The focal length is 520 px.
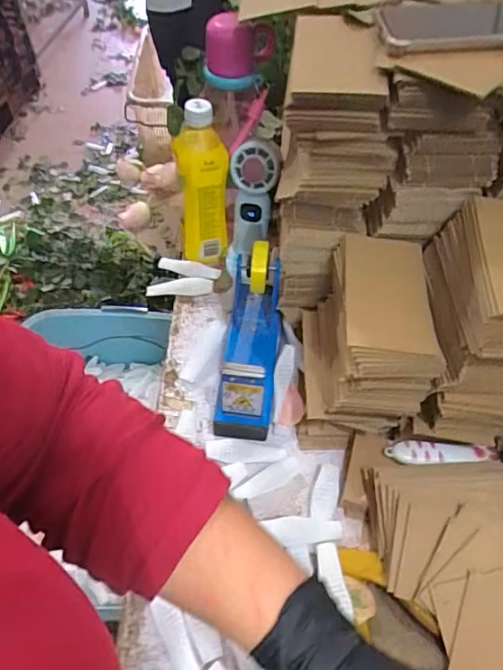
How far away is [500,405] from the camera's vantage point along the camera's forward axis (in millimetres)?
483

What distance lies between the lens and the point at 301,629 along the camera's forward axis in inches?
9.75

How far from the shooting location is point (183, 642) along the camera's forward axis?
447 mm

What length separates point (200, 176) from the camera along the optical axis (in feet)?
2.060

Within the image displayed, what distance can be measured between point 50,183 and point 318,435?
8.053ft

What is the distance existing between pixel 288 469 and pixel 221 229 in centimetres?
35.0

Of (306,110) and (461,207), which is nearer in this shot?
(306,110)

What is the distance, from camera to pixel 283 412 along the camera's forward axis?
0.581 m

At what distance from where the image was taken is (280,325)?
0.649 metres

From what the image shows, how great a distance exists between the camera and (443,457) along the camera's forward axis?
0.537 m

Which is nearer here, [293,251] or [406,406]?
[406,406]

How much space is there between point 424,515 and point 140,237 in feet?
6.838

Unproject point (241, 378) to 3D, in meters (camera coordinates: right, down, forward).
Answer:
(-0.010, 0.042, 0.491)

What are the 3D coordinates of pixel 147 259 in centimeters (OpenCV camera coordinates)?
(-44.2, -31.9, 218.7)

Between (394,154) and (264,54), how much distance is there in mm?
263

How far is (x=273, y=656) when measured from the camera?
0.245 metres

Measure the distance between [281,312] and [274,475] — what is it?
0.203 m

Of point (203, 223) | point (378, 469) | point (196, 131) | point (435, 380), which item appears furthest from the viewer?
point (203, 223)

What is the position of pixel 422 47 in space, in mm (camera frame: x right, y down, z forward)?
(137, -231, 413)

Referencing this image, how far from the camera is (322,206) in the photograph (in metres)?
0.511

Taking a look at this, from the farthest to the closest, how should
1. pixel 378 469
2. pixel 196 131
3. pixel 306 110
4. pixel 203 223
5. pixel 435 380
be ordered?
pixel 203 223 > pixel 196 131 > pixel 378 469 > pixel 435 380 > pixel 306 110

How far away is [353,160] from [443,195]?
0.094m

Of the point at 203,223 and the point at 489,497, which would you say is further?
the point at 203,223
